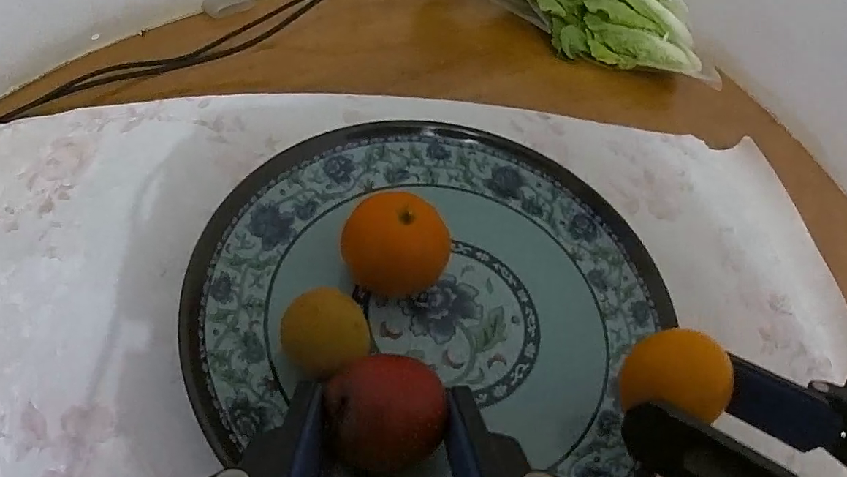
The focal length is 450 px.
Prompt: Should a planner that only sees the right half of the picture be able to grasp the white cloth near column 10, row 388?
Response: No.

Prompt: Suppose you trimmed away the right half of the picture. Would most of the white cloth near column 10, row 388 remain?
Response: Yes.

